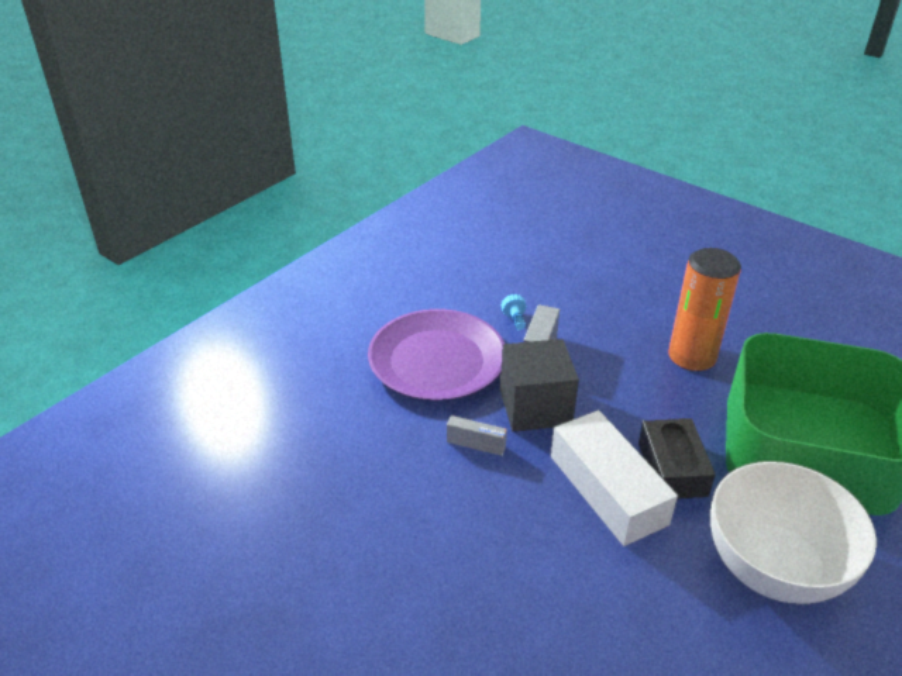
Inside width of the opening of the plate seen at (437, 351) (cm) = 14.6 cm
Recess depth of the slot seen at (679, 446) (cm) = 0.8 cm
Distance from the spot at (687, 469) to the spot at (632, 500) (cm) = 8.2 cm
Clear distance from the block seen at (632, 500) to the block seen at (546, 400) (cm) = 2.6 cm
